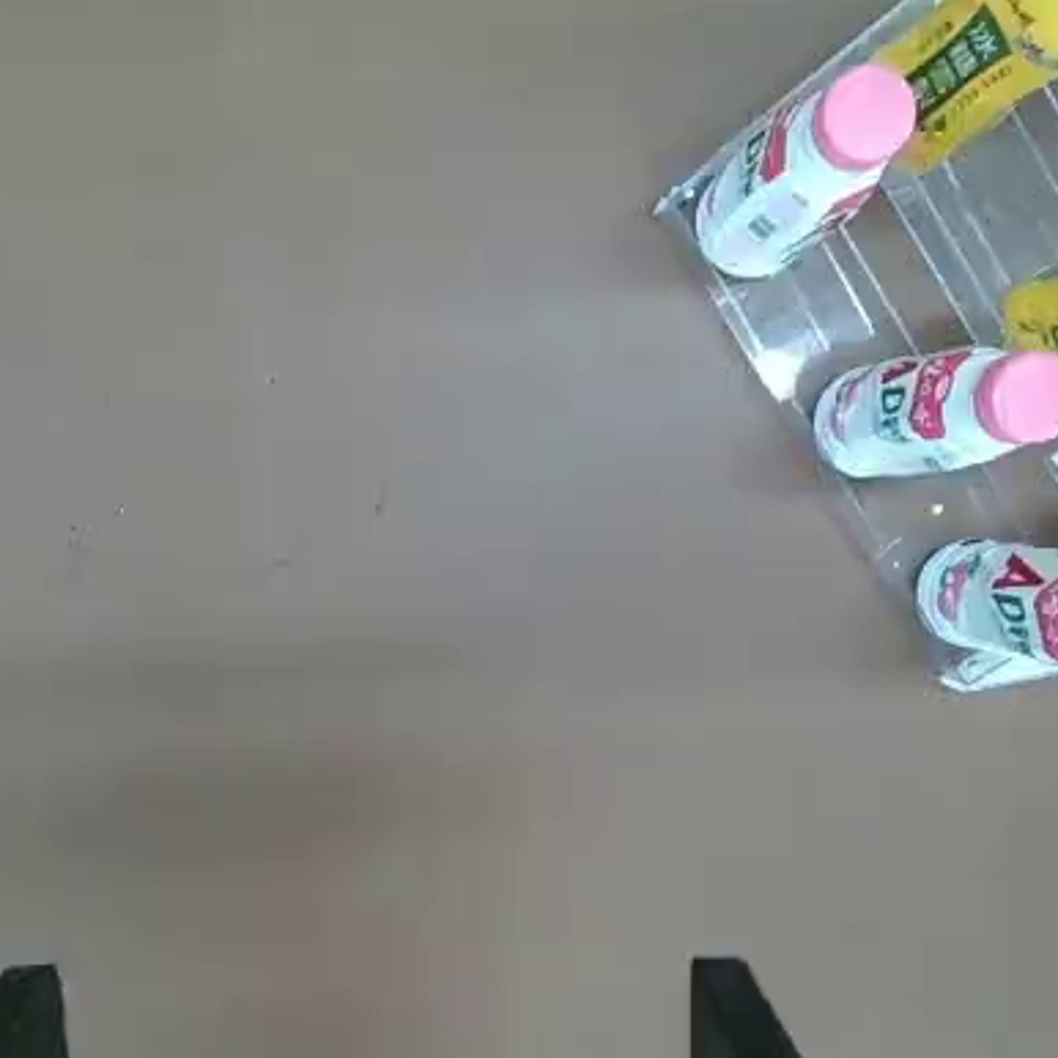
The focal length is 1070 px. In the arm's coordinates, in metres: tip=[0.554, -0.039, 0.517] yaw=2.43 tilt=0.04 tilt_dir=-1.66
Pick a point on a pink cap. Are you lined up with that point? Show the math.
Pink cap: at (864, 124)
Going straight down, the gripper lands at: (454, 615)
Offset right in the image ≈ 0.179 m
Offset up in the image ≈ 0.227 m
Image right, in the arm's axes = (cos(yaw), sin(yaw)) = (cos(2.43), sin(2.43)) = (-0.757, 0.653)
Image up, in the arm's axes = (-sin(yaw), cos(yaw)) = (-0.653, -0.757)
Move = offset right * image right + offset up * image up = 0.179 * (-0.757, 0.653) + 0.227 * (-0.653, -0.757) = (-0.284, -0.055) m
New position = tip + move = (0.554, -0.039) + (-0.284, -0.055) = (0.270, -0.094) m
Distance to move = sqrt((-0.284)^2 + (-0.055)^2) = 0.289 m
Lined up (within 0.02 m)? 0.289 >= 0.02, so no
